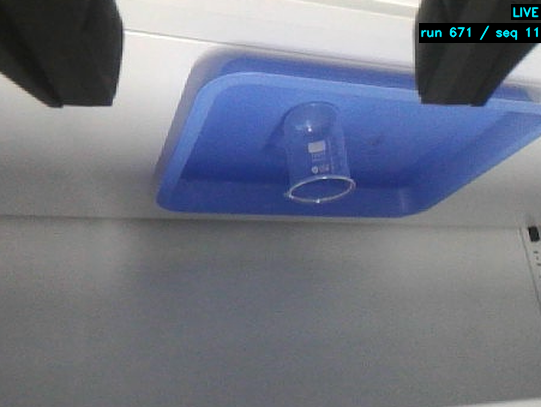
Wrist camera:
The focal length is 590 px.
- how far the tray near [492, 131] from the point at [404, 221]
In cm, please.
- about 28.1cm
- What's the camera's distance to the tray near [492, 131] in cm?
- about 60.0cm
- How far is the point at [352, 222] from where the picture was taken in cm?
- about 84.6cm
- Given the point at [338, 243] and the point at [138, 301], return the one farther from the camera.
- the point at [338, 243]
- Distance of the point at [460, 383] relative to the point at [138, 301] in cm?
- about 45.4cm
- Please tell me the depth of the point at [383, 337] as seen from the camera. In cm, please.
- about 80.8cm
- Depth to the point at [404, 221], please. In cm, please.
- about 86.2cm
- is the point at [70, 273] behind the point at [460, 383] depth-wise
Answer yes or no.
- no
